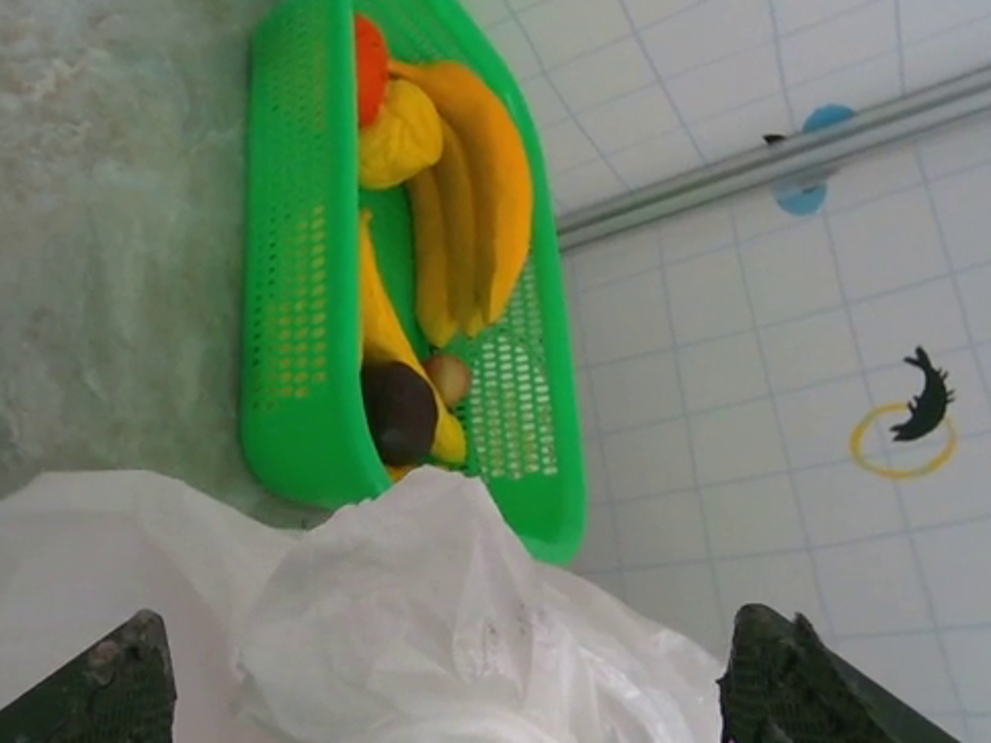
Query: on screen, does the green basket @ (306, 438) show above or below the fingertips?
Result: Above.
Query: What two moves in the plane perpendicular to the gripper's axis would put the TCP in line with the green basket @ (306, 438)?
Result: Left: 6.2cm, down: 12.0cm.
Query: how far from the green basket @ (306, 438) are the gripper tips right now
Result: 27.6cm.
